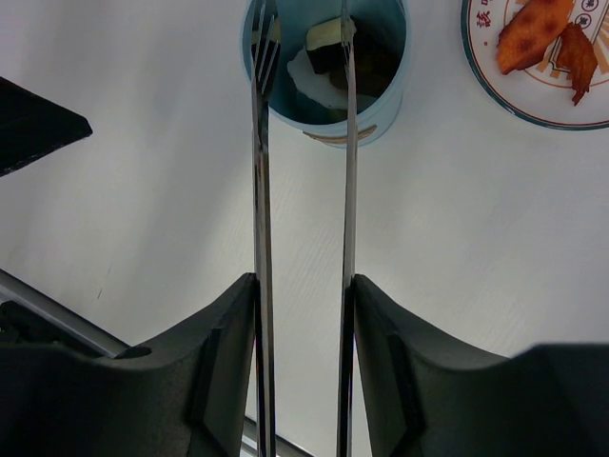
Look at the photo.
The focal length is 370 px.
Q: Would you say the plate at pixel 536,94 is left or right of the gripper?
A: right
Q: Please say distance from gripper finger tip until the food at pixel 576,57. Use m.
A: approximately 0.317 m
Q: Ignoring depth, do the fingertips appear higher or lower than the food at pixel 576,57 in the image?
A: lower
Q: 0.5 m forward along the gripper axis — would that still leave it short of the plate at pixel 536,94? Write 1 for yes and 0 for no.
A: 0
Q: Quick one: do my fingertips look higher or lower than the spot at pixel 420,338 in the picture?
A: higher
